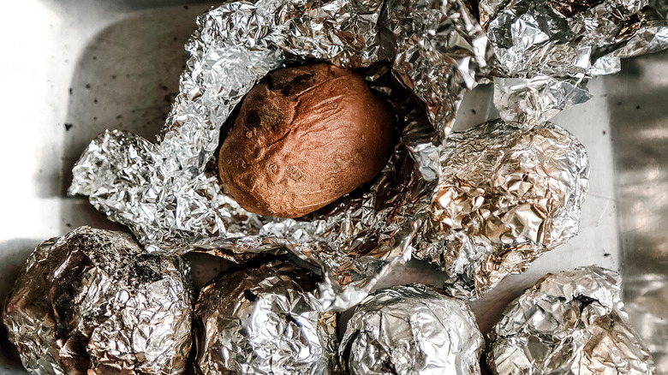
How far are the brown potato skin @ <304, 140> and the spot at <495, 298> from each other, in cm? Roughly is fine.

16 cm

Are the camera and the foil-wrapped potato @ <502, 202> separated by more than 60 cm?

no

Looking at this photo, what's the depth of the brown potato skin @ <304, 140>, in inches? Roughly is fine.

14 in

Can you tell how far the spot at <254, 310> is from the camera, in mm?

383 mm

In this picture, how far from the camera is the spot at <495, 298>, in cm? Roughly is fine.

44 cm

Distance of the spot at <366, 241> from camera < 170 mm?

no

